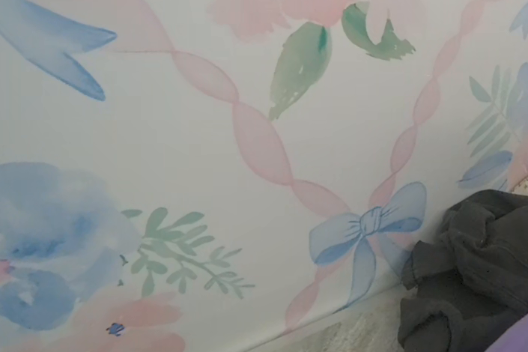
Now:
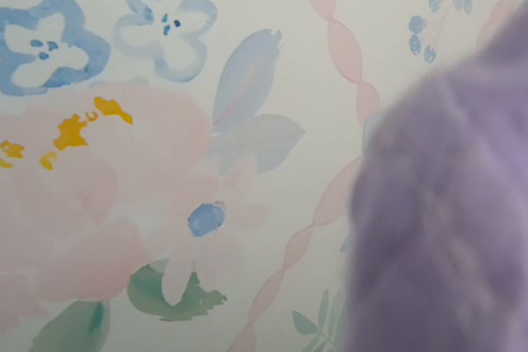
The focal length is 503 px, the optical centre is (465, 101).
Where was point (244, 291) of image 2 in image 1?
[429, 47]
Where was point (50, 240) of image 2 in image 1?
out of view
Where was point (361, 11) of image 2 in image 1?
out of view
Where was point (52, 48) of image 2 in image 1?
out of view
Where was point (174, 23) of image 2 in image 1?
out of view
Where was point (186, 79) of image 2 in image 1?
out of view
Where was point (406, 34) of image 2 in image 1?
out of view
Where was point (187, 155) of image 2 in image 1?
out of view
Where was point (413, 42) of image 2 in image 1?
out of view
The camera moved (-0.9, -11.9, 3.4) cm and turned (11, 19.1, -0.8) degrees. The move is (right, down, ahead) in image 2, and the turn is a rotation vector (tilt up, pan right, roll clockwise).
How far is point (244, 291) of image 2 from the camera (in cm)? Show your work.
Match in image 1: (429, 47)
Lens distortion: small, but non-square pixels can throw off triangulation
Estimated depth: about 46.6 cm
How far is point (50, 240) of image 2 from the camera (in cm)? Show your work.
Match in image 1: out of view, so can't triangulate
Estimated depth: about 33.4 cm
